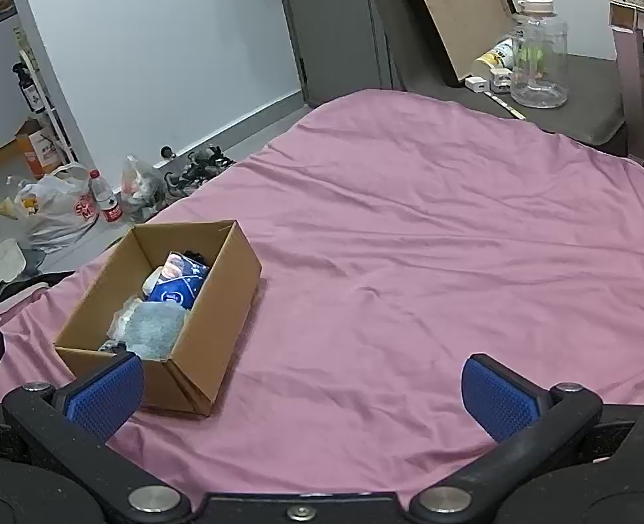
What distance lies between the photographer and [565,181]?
60.6 centimetres

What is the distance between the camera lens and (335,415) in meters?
0.433

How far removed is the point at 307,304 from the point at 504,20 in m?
0.952

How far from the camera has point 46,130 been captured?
1.760 metres

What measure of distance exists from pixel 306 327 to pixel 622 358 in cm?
32.8

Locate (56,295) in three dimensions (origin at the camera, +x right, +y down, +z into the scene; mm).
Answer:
(-383, 52, 647)

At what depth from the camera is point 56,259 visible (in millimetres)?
1510

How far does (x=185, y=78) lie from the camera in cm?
161.9

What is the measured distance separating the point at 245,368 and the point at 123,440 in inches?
5.74

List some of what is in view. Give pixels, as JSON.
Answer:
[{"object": "large clear water jug", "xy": [540, 60]}]

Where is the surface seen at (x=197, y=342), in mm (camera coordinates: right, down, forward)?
(-114, 74, 444)

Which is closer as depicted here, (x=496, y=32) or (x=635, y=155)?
(x=635, y=155)

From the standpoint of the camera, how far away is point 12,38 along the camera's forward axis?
201.8 centimetres

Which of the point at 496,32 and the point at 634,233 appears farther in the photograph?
the point at 496,32

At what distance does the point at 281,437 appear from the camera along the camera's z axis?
1.396 feet

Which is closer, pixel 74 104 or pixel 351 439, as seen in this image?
pixel 351 439

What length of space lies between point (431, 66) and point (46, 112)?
148.0 cm

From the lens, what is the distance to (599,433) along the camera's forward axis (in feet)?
0.262
